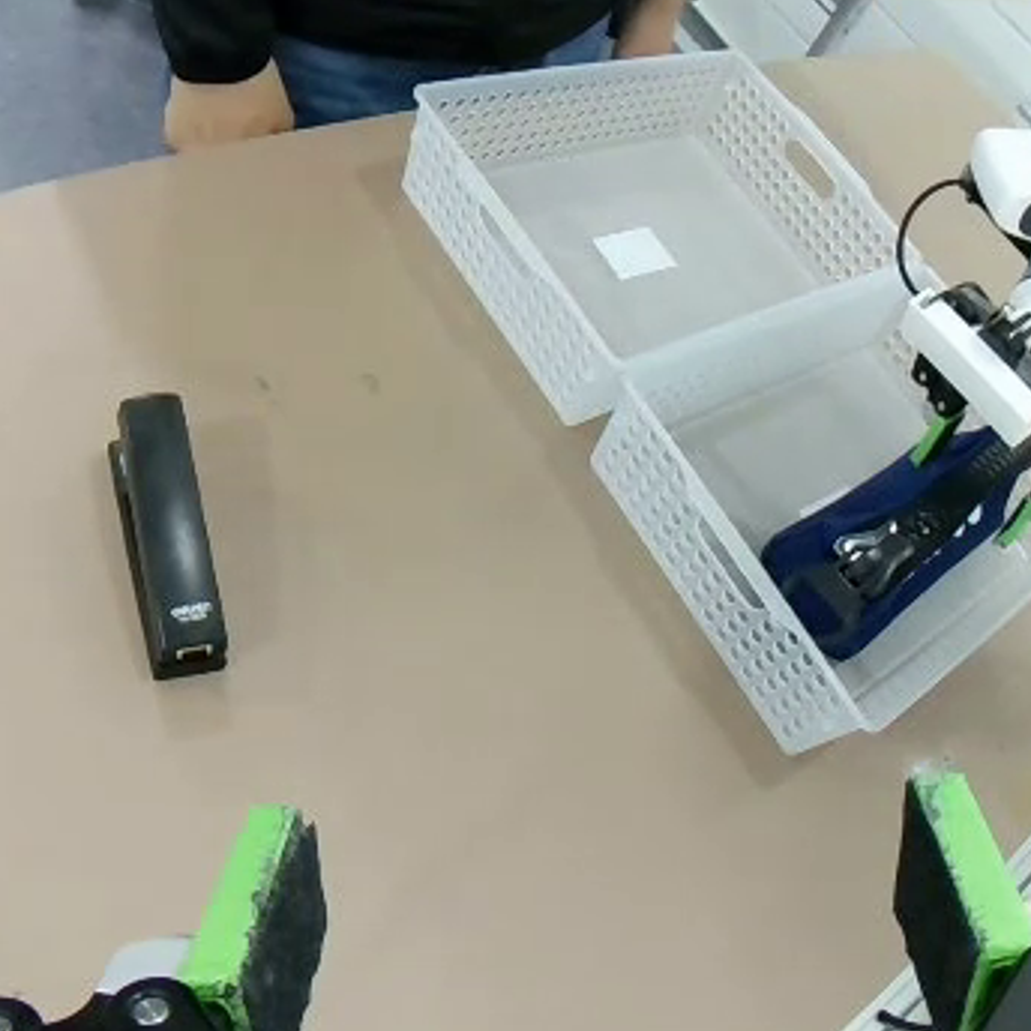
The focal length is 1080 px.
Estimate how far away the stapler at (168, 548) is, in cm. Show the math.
Real size ≈ 12.1 cm
Edge pixels: (139, 395), (193, 675)
Size in pixels = √((193 − 139)² + (675 − 395)²) = 285 px
Distance from the camera = focal length × real size ÷ size in pixels = 1080 × 12.1 ÷ 285 = 45.9 cm
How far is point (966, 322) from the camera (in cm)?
41.7
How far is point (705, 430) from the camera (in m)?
0.630
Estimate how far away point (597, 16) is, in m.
0.767
